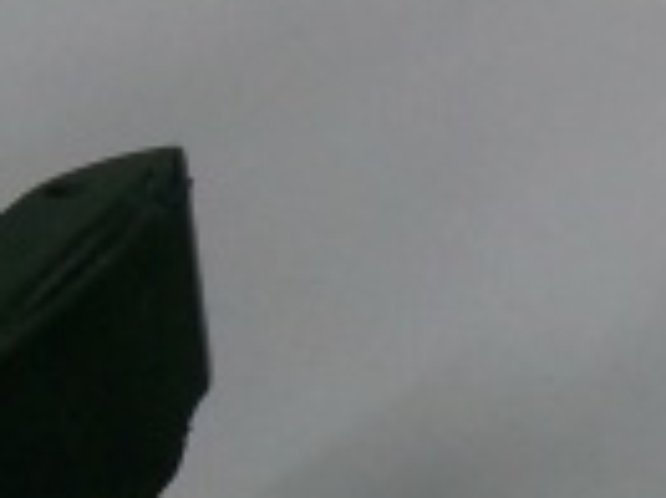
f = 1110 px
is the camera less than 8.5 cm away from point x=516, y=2 no
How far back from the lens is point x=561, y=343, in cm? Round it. 15 cm
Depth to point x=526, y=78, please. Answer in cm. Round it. 17 cm
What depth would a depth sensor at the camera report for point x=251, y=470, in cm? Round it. 14 cm
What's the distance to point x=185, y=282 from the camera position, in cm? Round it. 9 cm
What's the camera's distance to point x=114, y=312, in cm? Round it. 8 cm
